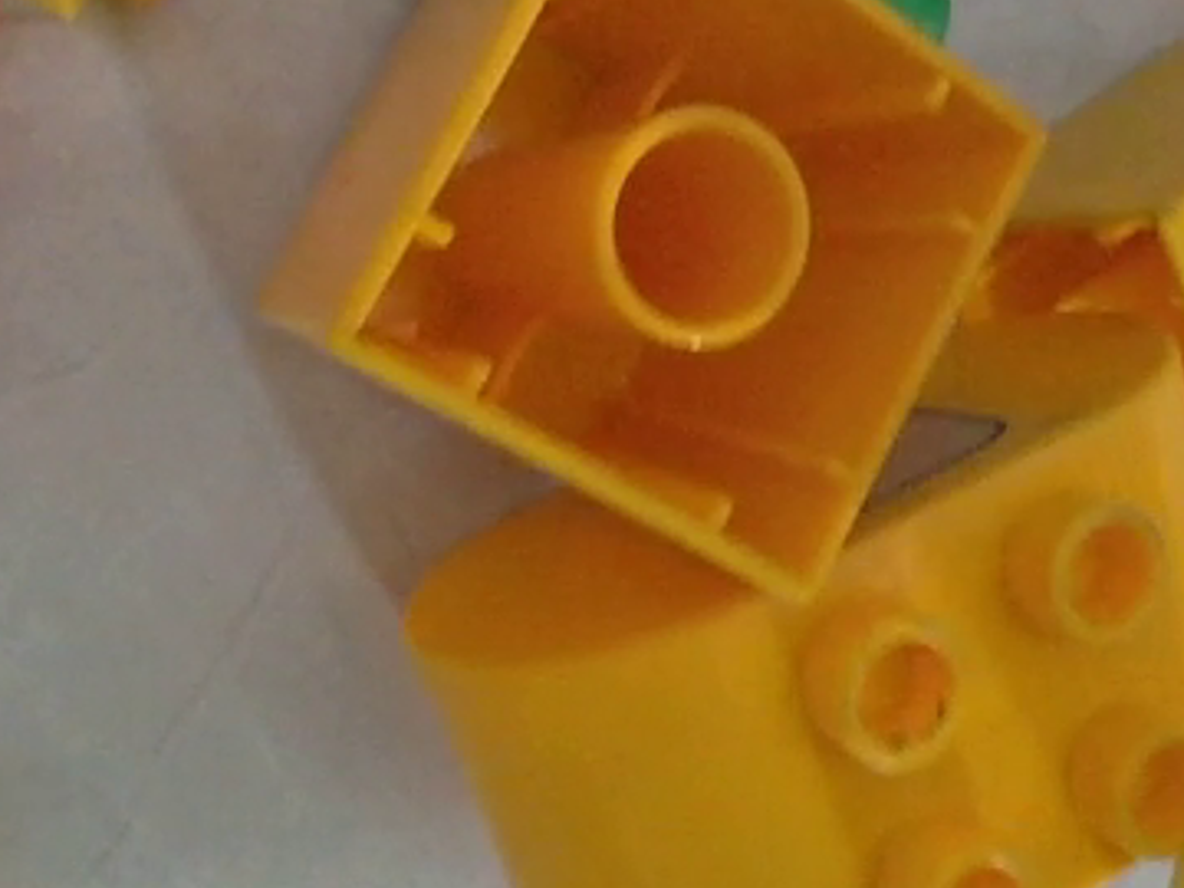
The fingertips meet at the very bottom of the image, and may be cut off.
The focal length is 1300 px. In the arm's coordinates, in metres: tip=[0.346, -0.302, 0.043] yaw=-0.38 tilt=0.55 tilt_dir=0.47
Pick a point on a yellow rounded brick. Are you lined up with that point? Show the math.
Yellow rounded brick: pixel (748, 810)
Spot straight below the gripper: (574, 874)
Offset right in the image ≈ 0.005 m
Offset up in the image ≈ 0.009 m
Image right, in the arm's axes = (cos(yaw), sin(yaw)) = (cos(-0.38), sin(-0.38)) = (0.929, -0.371)
Image up, in the arm's axes = (-sin(yaw), cos(yaw)) = (0.371, 0.929)
Move = offset right · image right + offset up · image up = 0.005 · (0.929, -0.371) + 0.009 · (0.371, 0.929) = (0.008, 0.007) m
Target = tip + move = (0.346, -0.302) + (0.008, 0.007) = (0.354, -0.295) m
Length of the move = √(0.008² + 0.007²) = 0.011 m
Lined up (within 0.02 m)? 0.011 < 0.02, so yes
